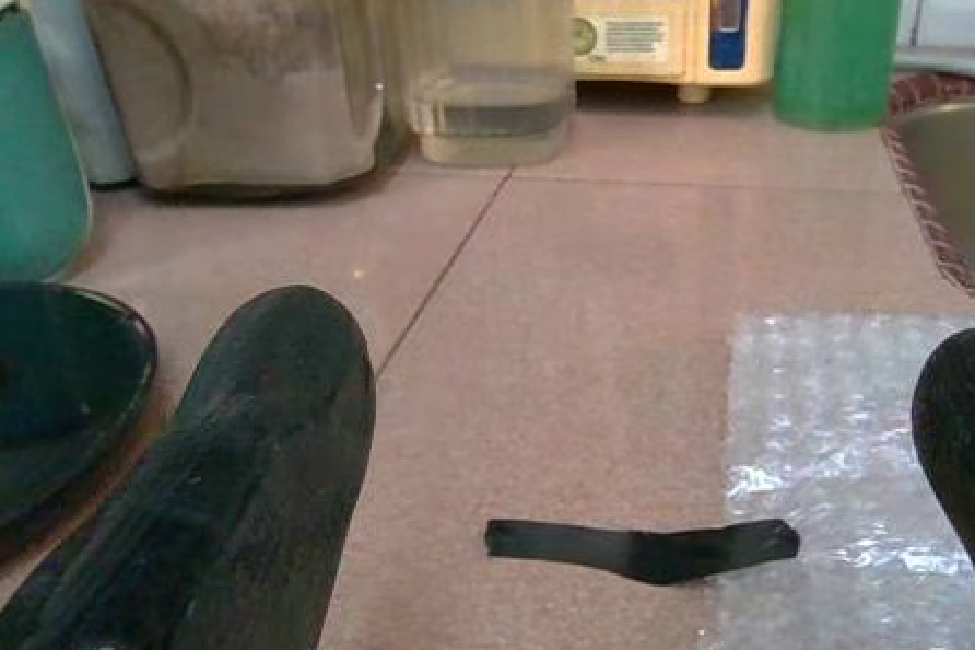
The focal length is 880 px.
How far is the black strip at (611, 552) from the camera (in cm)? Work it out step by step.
Actual size ≈ 7.5 cm
Opposite edges: (488, 552), (796, 552)
Apparent size = 796 - 488 = 308 px
Depth = focal length × actual size / apparent size = 880 × 7.5 / 308 = 21.4 cm
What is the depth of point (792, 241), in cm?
36.6
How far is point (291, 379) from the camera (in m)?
0.083
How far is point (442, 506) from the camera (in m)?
0.233
